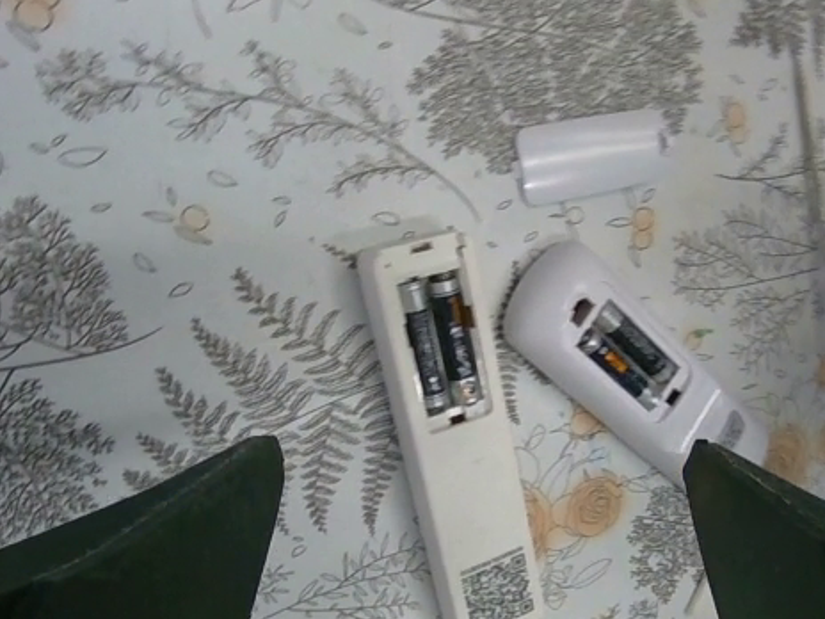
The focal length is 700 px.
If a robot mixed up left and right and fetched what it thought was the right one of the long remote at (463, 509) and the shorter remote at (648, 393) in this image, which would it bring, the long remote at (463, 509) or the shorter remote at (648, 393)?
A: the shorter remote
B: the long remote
B
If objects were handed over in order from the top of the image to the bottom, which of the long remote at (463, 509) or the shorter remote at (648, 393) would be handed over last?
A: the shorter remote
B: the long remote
B
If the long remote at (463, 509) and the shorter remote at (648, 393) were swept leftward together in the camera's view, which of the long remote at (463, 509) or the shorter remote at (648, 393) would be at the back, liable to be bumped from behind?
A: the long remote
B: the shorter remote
B
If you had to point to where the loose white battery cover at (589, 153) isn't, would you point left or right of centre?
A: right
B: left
B
